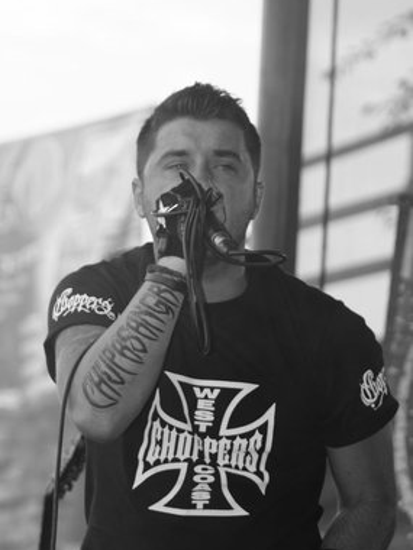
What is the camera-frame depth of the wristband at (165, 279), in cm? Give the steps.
Edges: (146, 272), (186, 286)
True size parallel to the image plane: about 5.5 cm
Apparent size = sqrt((186 - 146)^2 + (286 - 272)^2) = 42 px
Focal length: about 3970 px
Depth = focal length * true size / apparent size = 3970 * 5.5 / 42 = 519.9 cm
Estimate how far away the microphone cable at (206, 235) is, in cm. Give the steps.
Edges: (179, 173), (281, 264)
True size parallel to the image plane: about 17.7 cm
Apparent size = sqrt((281 - 179)^2 + (264 - 173)^2) = 137 px
Depth = focal length * true size / apparent size = 3970 * 17.7 / 137 = 512.9 cm
